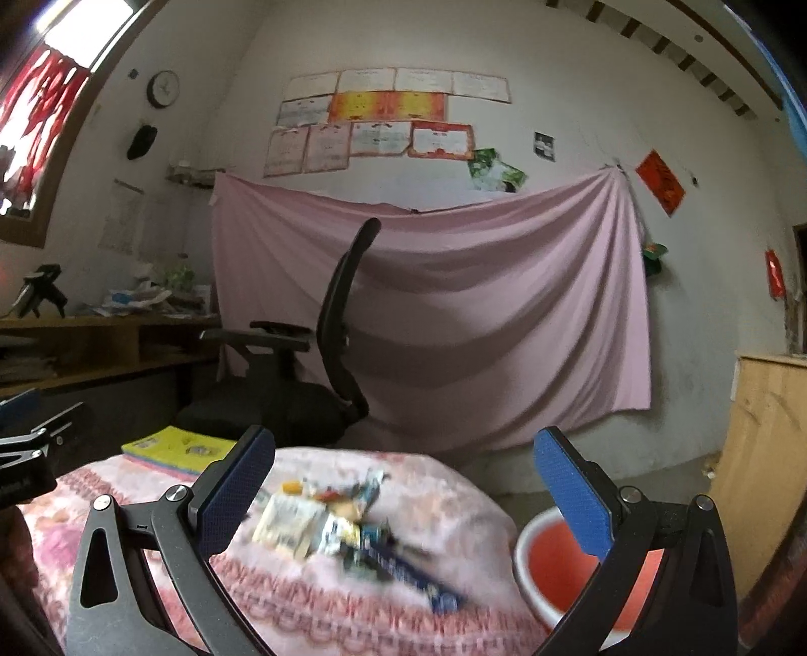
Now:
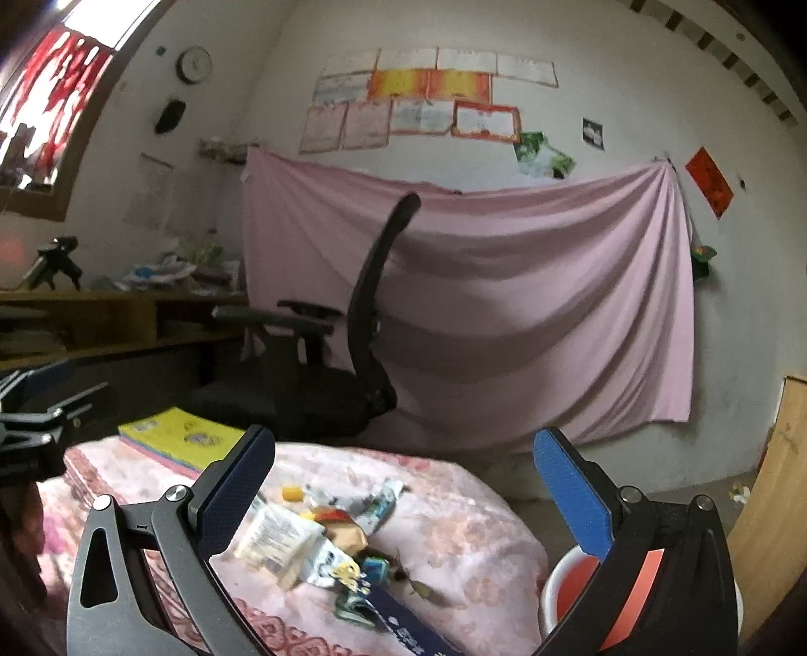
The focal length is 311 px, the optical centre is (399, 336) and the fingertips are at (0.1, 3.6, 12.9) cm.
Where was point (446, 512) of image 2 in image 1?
[423, 492]
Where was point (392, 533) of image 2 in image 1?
[380, 511]
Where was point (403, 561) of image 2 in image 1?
[392, 530]
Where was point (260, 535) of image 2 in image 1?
[272, 519]
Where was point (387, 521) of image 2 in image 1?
[374, 502]
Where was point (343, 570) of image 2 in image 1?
[348, 534]
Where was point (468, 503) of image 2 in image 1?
[441, 484]
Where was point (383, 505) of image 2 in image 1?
[369, 491]
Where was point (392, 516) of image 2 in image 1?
[378, 499]
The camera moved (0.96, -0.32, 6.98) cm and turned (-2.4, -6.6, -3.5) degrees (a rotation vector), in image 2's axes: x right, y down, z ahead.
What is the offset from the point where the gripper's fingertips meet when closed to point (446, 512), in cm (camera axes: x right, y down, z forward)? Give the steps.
Match in image 1: (423, 492)
Lens distortion: too large to triangulate
Estimated depth ≈ 29.3 cm
Right of the camera ≈ 5.0 cm
Down from the camera ≈ 18.9 cm
Offset = (right, down, depth) − fingertips = (5.0, 18.9, 29.3) − (0.1, 3.6, 12.9) = (4.9, 15.3, 16.4) cm
Between the fingers? no
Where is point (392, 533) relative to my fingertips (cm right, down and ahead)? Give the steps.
Match in image 1: (380, 511)
Lens distortion: too large to triangulate
Estimated depth ≈ 26.2 cm
Right of the camera ≈ -0.7 cm
Down from the camera ≈ 19.4 cm
Offset = (right, down, depth) − fingertips = (-0.7, 19.4, 26.2) − (0.1, 3.6, 12.9) = (-0.8, 15.8, 13.3) cm
Between the fingers? no
